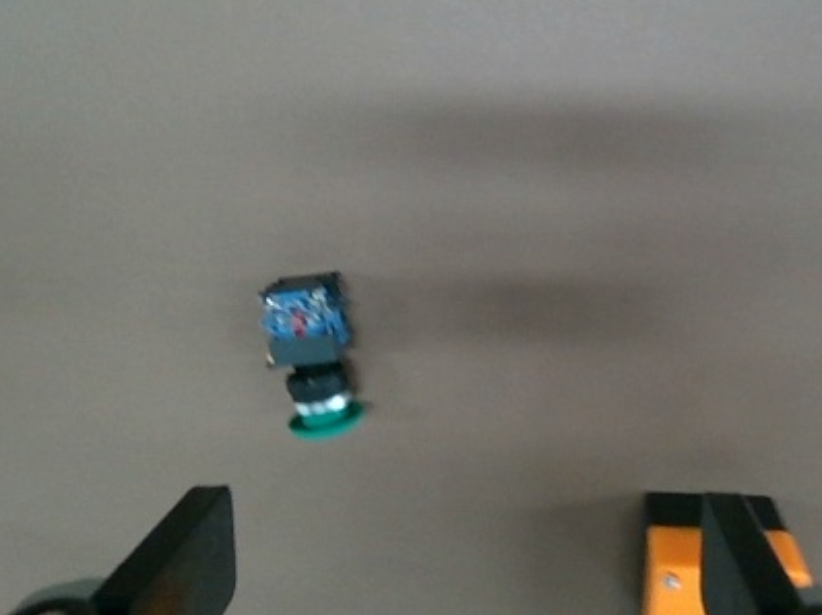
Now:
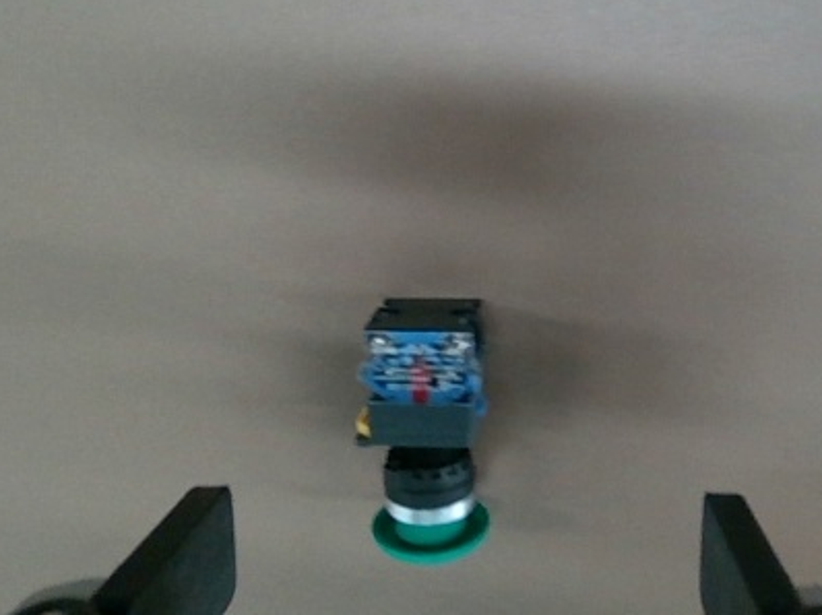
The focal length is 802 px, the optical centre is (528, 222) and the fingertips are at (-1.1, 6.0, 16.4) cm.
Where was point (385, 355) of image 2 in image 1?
[274, 310]
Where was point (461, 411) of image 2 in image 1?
[325, 340]
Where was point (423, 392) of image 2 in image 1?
[300, 330]
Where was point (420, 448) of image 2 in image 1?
[307, 365]
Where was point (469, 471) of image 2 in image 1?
[342, 377]
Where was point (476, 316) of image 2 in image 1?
[337, 282]
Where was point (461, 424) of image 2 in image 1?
[326, 347]
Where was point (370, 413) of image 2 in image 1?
[270, 348]
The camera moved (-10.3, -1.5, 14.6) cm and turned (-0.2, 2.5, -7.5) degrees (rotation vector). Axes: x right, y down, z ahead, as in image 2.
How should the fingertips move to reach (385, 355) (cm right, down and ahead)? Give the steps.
Match in image 1: (274, 310)
Lens distortion: small
Corrected for the turn = (274, 310) rotated by (0.2, -2.5, 7.5) degrees = (226, 272)
Disparity in x = 226 − 385 = -159 px
Pixels from centre = 226 − 528 = -302 px
Depth = (focal length × move right − pixels from centre × move ahead) / disparity = (802 × (-10.3) − (-302) × 14.6) / (-159) = (-8260.6 − (-4409.2)) / (-159) = -3851.4 / (-159) = 24.2 cm
Right of the camera = (x − centre x) × depth / focal length = (385 − 528) × 24.2 / 802 = -4.3 cm
Down from the camera = (y − centre y) × depth / focal length = (355 − 222) × 24.2 / 802 = 4.0 cm
Offset = (right, down, depth) − fingertips = (-4.3, 4.0, 24.2) − (-1.1, 6.0, 16.4) = (-3.2, -2.0, 7.8) cm
Would the fingertips close on that exact spot? no
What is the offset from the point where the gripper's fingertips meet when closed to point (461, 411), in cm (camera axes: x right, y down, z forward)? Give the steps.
Match in image 1: (325, 340)
Lens distortion: small
Corrected for the turn = (325, 340) rotated by (0.2, -2.5, 7.5) degrees = (274, 308)
Disparity in x = 274 − 461 = -187 px
Pixels from centre = 274 − 528 = -254 px
Depth = (focal length × move right − pixels from centre × move ahead) / disparity = (802 × (-10.3) − (-254) × 14.6) / (-187) = (-8260.6 − (-3708.4)) / (-187) = -4552.2 / (-187) = 24.3 cm
Right of the camera = (x − centre x) × depth / focal length = (461 − 528) × 24.3 / 802 = -2.0 cm
Down from the camera = (y − centre y) × depth / focal length = (411 − 222) × 24.3 / 802 = 5.7 cm
Offset = (right, down, depth) − fingertips = (-2.0, 5.7, 24.3) − (-1.1, 6.0, 16.4) = (-0.9, -0.3, 7.9) cm
Would the fingertips close on that exact spot? no
